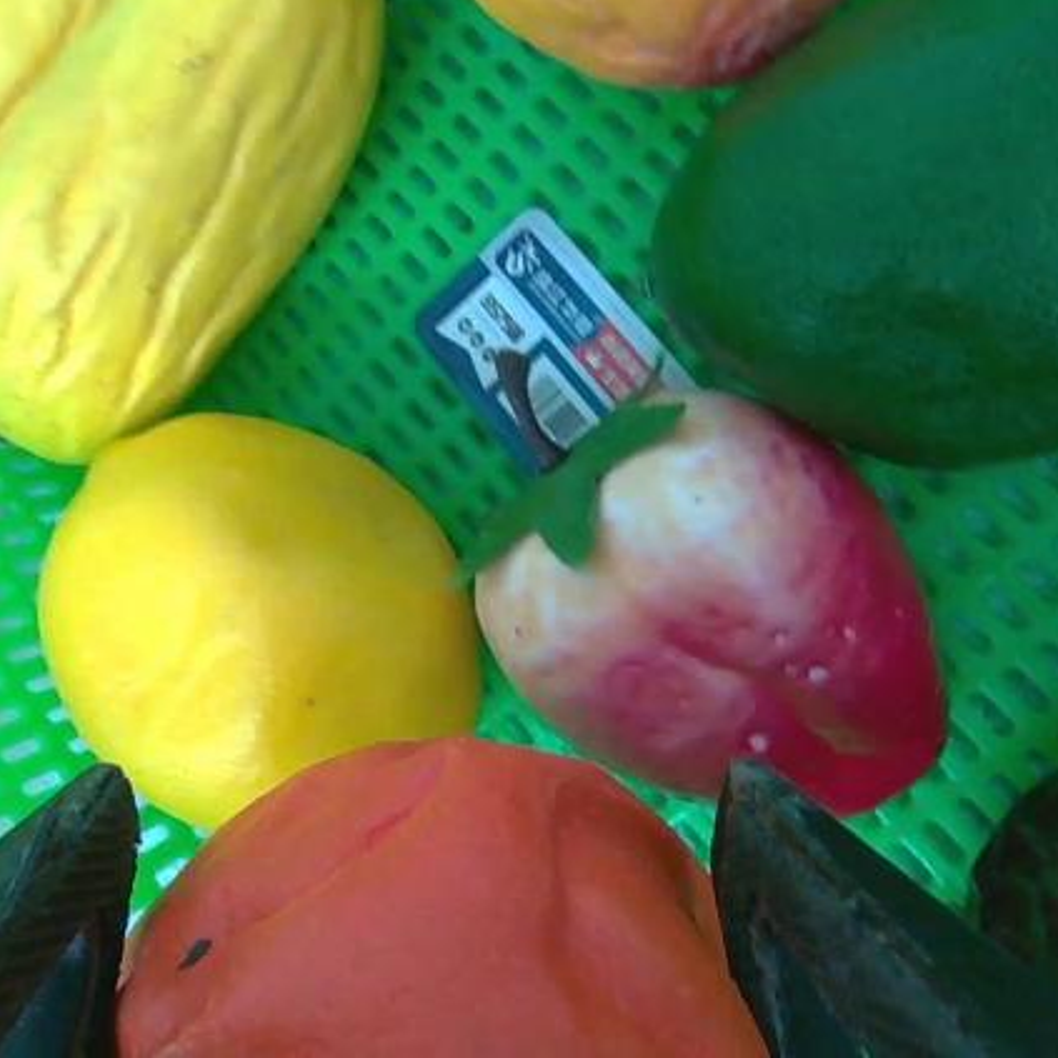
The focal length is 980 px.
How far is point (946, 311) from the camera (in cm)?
11.2
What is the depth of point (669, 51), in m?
0.140
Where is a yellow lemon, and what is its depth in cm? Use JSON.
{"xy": [251, 609], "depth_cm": 15.0}
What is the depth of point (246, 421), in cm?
17.7
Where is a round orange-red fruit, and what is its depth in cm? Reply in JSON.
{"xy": [446, 959], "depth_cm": 6.7}
